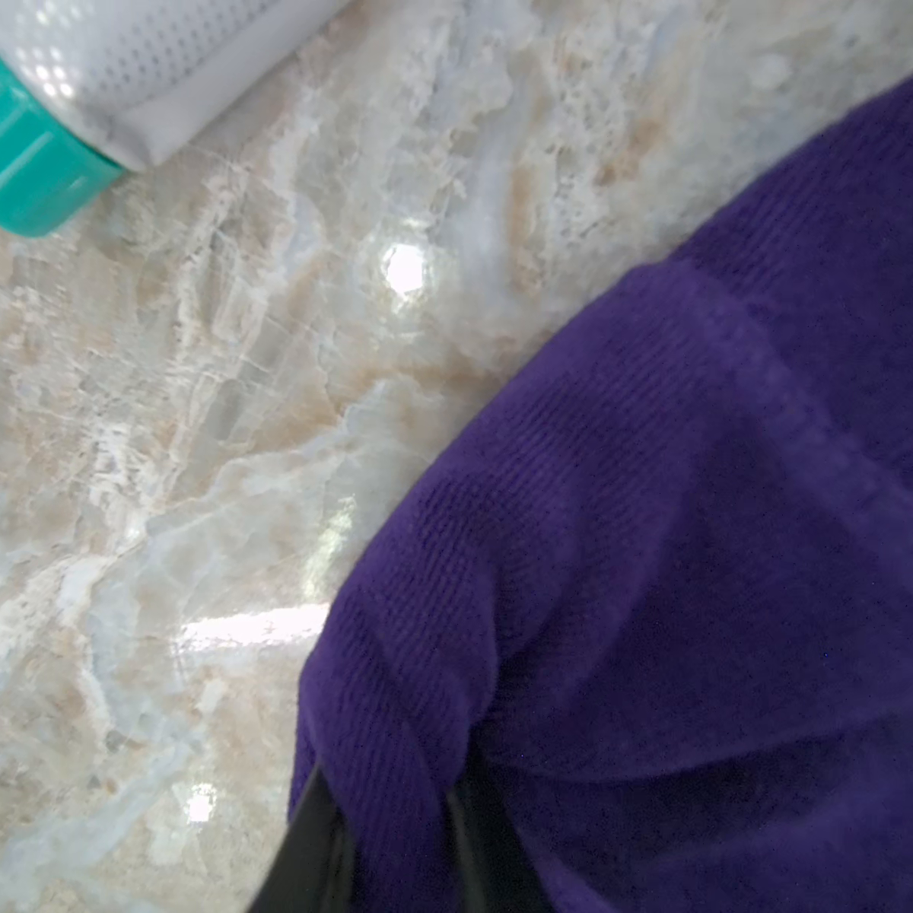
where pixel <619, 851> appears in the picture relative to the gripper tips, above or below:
below
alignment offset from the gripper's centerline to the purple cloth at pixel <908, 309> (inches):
3 right, then 3 up
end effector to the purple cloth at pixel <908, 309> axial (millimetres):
20
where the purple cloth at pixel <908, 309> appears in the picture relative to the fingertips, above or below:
above
